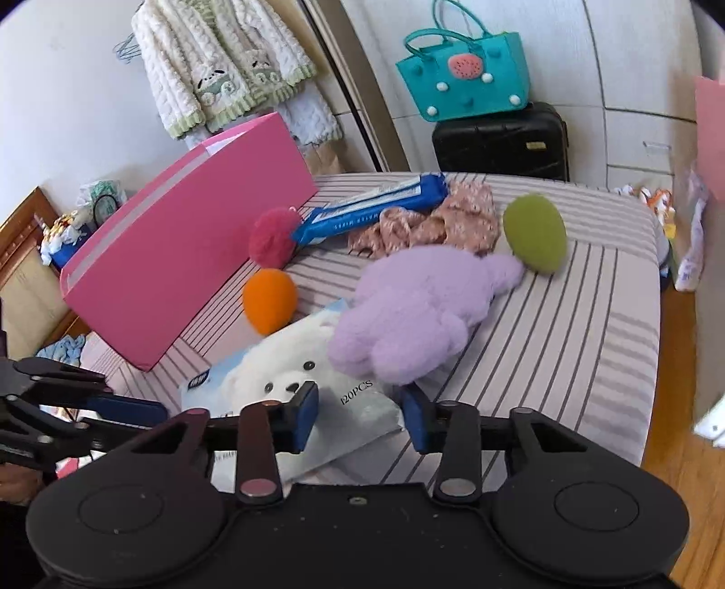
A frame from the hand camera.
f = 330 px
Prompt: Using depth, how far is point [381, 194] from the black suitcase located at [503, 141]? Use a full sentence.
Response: The segment joining point [381, 194] and the black suitcase located at [503, 141] has a length of 62.6 centimetres.

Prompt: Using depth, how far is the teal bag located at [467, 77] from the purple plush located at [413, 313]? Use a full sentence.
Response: The segment joining the teal bag located at [467, 77] and the purple plush located at [413, 313] has a length of 78.3 centimetres.

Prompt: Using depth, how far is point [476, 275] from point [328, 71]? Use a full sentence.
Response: The segment joining point [476, 275] and point [328, 71] has a length of 128.9 centimetres.

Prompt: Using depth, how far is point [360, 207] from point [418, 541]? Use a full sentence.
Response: The segment joining point [360, 207] and point [418, 541] has a length of 24.5 centimetres.

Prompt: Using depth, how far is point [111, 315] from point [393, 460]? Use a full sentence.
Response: The segment joining point [111, 315] and point [393, 460] has a length of 25.3 centimetres.

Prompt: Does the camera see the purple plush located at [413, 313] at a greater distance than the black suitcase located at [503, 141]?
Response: No.

